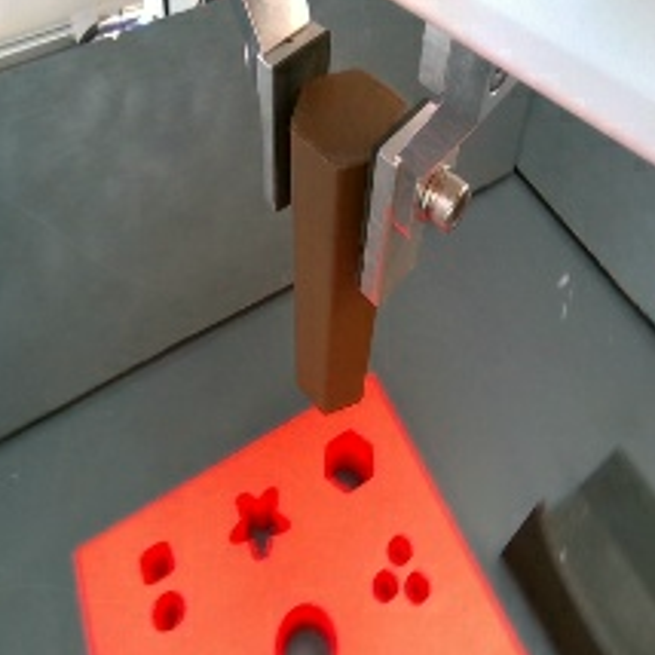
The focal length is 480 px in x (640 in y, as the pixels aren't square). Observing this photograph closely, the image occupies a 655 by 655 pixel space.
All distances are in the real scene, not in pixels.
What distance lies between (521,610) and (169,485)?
27.4 cm

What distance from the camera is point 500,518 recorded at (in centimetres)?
37.7

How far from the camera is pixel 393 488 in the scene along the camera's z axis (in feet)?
1.10

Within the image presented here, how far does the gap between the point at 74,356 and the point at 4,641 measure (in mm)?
167

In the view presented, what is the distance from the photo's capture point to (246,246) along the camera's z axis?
0.45 m

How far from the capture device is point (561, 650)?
0.33 metres

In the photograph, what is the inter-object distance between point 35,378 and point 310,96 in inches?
14.35

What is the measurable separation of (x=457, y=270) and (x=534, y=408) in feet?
0.42

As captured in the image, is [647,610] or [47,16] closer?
[647,610]

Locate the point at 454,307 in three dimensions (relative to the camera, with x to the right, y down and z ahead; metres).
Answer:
(0.123, -0.014, 0.472)

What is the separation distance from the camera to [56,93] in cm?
37.7

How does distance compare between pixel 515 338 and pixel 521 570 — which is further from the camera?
pixel 515 338

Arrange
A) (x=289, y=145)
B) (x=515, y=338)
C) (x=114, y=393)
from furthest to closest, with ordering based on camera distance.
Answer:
(x=515, y=338), (x=114, y=393), (x=289, y=145)

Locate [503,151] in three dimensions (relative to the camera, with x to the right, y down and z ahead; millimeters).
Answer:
(196, -147, 540)

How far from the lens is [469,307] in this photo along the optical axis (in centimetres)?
47.2

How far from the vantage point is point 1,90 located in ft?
1.19

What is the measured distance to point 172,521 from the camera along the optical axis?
0.32 m

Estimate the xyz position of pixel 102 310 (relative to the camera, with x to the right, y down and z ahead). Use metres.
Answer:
(-0.196, -0.011, 0.408)

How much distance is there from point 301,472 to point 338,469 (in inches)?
1.98

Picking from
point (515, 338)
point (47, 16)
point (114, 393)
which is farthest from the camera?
point (47, 16)

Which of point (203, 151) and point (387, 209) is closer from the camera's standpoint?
point (387, 209)

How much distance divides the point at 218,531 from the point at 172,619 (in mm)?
53

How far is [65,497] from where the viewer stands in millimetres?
375
